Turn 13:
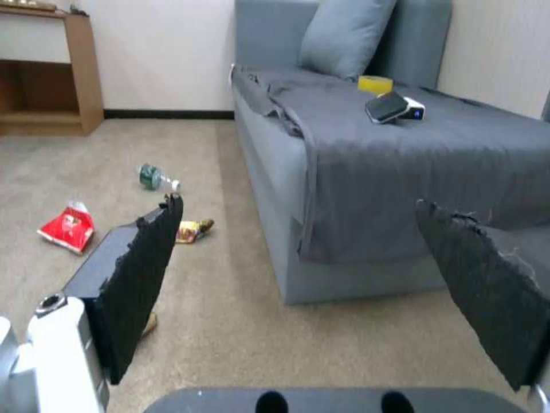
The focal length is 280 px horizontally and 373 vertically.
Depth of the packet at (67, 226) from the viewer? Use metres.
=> 0.76
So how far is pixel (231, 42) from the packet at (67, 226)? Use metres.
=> 1.35
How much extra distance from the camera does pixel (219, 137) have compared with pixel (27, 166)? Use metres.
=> 0.48
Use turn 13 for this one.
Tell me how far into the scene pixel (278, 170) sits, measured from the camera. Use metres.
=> 0.57
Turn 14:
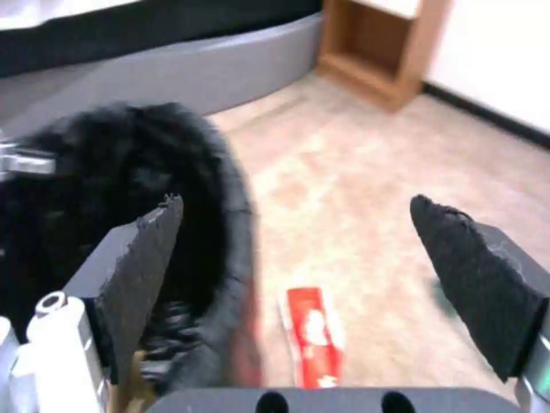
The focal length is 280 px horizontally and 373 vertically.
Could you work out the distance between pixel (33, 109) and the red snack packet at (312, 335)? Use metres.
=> 0.78
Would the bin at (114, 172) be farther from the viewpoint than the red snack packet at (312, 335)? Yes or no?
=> no
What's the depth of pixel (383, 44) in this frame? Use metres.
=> 1.35
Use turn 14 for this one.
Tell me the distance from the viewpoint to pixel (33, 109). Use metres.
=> 0.69
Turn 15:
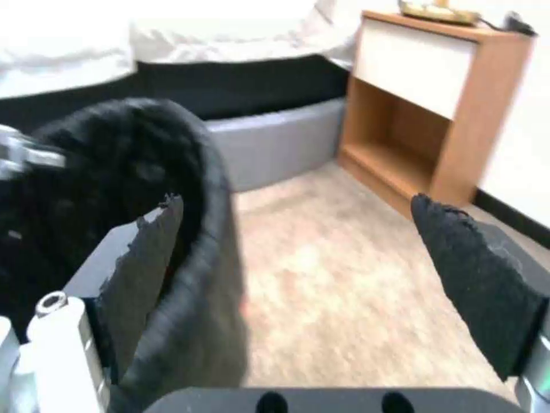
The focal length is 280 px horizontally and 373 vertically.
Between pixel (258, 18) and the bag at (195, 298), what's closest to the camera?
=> bag at (195, 298)
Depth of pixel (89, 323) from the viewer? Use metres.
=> 0.07
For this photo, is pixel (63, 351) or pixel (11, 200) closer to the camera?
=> pixel (63, 351)
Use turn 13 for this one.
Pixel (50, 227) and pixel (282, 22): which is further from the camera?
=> pixel (282, 22)
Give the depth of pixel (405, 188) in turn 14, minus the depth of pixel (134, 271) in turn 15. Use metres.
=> 0.76
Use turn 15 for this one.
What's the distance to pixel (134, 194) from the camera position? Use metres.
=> 0.34
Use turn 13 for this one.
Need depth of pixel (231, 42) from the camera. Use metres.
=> 1.79
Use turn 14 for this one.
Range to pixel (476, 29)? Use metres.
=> 1.12
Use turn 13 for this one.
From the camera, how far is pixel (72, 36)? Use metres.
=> 1.38
